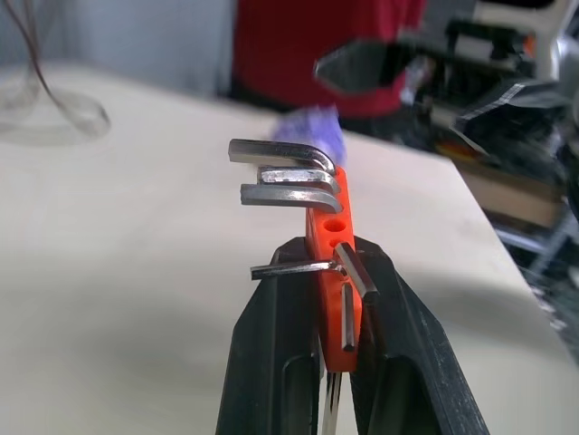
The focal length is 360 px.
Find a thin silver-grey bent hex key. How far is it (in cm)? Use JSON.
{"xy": [268, 153], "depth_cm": 8.5}
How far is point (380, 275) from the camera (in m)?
0.07
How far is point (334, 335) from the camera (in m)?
0.07
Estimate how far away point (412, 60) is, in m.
0.18
